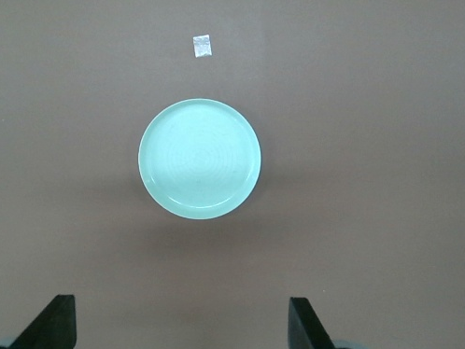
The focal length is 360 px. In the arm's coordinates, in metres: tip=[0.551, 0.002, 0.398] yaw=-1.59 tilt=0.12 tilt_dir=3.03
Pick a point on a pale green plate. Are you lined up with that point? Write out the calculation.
Pale green plate: pixel (200, 155)
Spot straight below the gripper: (202, 154)
Error right in the image ≈ -0.003 m
Error up in the image ≈ -0.001 m
Image right, in the arm's axes = (cos(yaw), sin(yaw)) = (cos(-1.59), sin(-1.59)) = (-0.019, -1.000)
Image up, in the arm's axes = (-sin(yaw), cos(yaw)) = (1.000, -0.019)
Move = error right × image right + error up × image up = -0.003 × (-0.019, -1.000) + (-0.001) × (1.000, -0.019) = (-0.001, 0.003) m
Target = tip + move = (0.551, 0.002) + (-0.001, 0.003) = (0.550, 0.005) m
Length of the move = √((-0.001)² + 0.003²) = 0.003 m
Lined up (within 0.02 m)? 0.003 < 0.02, so yes
